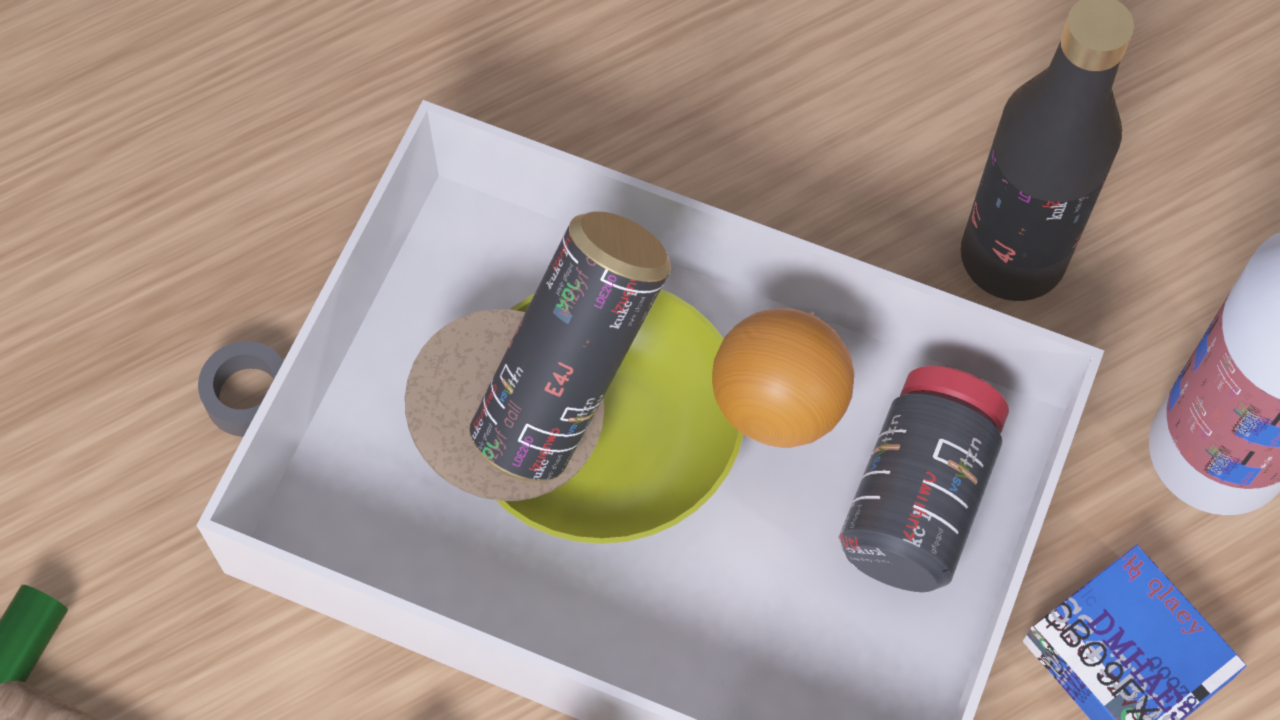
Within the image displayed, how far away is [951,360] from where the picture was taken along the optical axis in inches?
43.66

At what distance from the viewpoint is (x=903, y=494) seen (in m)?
1.023

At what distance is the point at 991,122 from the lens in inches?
46.52

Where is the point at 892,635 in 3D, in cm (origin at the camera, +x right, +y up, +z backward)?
(12.9, -14.1, -105.5)

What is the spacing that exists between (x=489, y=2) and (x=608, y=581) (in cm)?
36.4

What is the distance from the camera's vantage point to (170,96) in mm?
1186

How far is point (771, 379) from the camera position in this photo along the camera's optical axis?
100.8cm

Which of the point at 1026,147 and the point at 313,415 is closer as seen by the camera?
the point at 1026,147

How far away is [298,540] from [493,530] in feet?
0.334

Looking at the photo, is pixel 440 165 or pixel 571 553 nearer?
pixel 571 553

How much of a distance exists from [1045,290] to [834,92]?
17.1 cm

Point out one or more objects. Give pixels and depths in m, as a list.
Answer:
- can [569,345]: 0.977 m
- box [1133,646]: 1.026 m

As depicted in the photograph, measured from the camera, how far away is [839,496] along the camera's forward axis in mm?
1086

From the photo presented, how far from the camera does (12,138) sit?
1.175 metres

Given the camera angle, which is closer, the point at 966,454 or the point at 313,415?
the point at 966,454

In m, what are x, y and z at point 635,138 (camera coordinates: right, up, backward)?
(-0.003, 0.127, -1.176)

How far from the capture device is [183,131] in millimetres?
1177

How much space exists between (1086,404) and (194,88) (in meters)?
0.536
